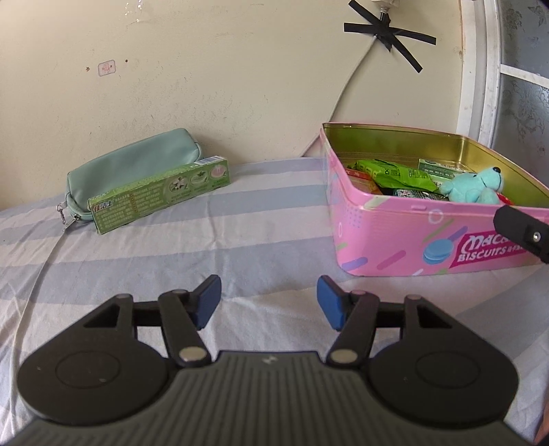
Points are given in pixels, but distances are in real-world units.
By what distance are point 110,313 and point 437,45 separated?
667mm

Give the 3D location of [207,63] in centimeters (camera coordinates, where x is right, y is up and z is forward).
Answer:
(-9.8, 25.3, 34.9)

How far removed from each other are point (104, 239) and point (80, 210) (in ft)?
0.247

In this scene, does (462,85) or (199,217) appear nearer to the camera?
(199,217)

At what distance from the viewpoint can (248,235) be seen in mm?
251

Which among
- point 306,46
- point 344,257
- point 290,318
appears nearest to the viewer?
point 290,318

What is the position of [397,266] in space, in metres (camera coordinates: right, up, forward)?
(0.103, -0.036, 0.182)

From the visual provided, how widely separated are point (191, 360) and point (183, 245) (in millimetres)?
195

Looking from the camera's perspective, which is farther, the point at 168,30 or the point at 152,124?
the point at 152,124

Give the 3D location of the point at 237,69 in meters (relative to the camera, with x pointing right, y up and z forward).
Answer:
(-0.050, 0.246, 0.364)

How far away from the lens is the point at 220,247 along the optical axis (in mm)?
237

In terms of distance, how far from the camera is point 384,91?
16.45 inches

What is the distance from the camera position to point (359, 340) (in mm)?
66

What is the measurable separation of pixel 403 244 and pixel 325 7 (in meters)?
0.411

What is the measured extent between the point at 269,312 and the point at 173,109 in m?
0.362

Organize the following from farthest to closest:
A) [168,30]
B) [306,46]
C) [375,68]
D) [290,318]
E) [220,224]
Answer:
[375,68]
[306,46]
[168,30]
[220,224]
[290,318]

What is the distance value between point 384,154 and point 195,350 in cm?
46.5

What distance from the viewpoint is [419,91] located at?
42.4cm

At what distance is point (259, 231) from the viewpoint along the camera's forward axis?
256mm

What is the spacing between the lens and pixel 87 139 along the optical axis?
36.6cm

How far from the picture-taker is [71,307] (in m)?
0.169

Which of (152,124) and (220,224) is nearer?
(220,224)

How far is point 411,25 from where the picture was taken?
0.341m
